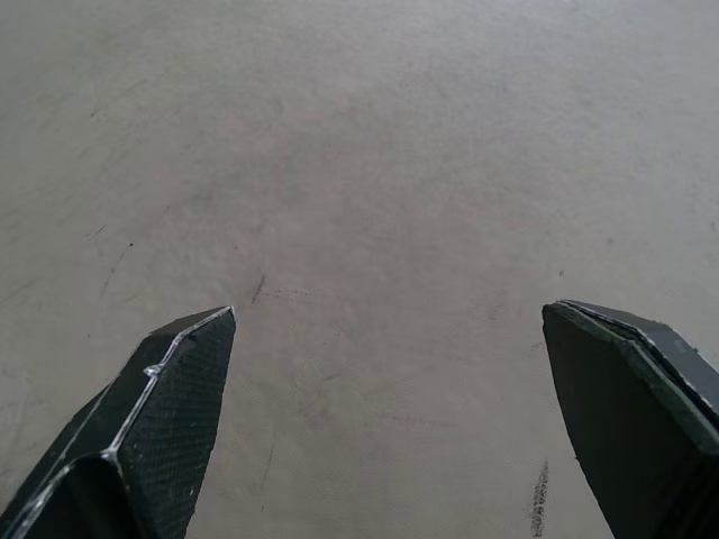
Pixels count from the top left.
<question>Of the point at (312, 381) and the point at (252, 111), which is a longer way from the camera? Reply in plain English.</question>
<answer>the point at (252, 111)</answer>
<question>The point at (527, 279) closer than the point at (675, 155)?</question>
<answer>yes</answer>
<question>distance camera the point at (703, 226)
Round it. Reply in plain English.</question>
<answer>I'd say 15 cm.</answer>
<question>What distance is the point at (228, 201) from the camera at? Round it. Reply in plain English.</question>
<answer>Somewhere near 16 cm.</answer>
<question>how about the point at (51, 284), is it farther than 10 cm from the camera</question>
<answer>yes</answer>
